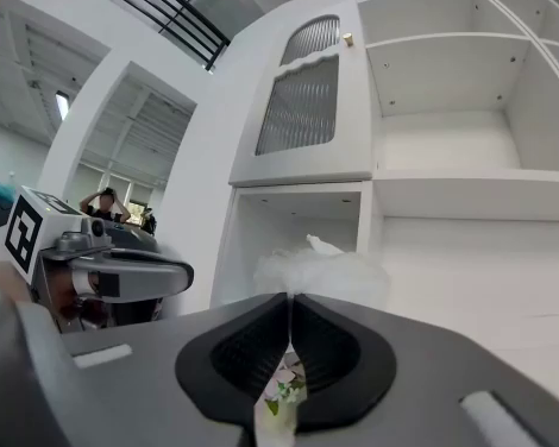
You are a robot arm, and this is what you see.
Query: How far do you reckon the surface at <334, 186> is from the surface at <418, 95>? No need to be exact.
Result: 40 centimetres
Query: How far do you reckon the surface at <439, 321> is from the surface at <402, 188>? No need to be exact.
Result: 34 centimetres
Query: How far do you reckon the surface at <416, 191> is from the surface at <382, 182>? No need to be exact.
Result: 7 centimetres
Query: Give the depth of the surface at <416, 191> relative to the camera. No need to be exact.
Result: 23 centimetres
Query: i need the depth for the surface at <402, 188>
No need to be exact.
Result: 23 centimetres
